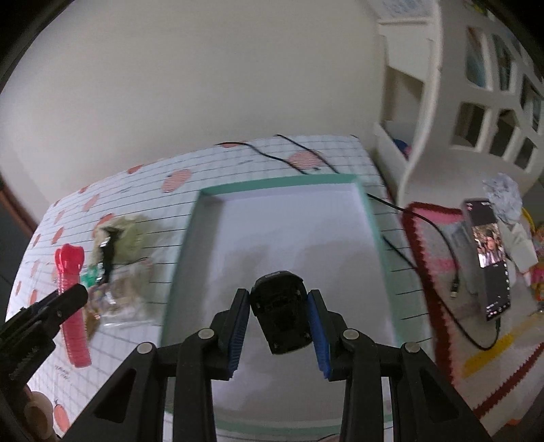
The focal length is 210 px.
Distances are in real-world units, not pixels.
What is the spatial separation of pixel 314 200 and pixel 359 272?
0.121 meters

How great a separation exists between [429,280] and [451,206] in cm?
14.7

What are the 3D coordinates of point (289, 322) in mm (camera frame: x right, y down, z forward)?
(8, 47, 113)

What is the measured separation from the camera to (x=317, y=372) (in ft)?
0.548

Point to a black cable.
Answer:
(452, 258)

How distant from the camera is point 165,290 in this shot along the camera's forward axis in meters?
0.241

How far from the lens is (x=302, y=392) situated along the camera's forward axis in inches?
6.18

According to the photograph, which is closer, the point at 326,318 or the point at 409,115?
the point at 326,318

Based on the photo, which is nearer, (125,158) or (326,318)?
(326,318)

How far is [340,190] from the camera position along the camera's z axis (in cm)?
28.8

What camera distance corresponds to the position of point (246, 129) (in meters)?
0.475

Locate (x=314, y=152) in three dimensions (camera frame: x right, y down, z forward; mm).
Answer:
(73, -169, 373)

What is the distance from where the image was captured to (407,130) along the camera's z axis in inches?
16.87

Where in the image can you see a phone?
(489, 258)

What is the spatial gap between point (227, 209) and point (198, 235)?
0.193 ft

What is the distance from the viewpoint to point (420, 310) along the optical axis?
0.607 ft

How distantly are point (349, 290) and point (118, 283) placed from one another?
0.948ft

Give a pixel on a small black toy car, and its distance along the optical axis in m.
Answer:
[282, 316], 0.113 m

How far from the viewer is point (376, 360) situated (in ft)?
0.193

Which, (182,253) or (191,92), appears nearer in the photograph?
(182,253)
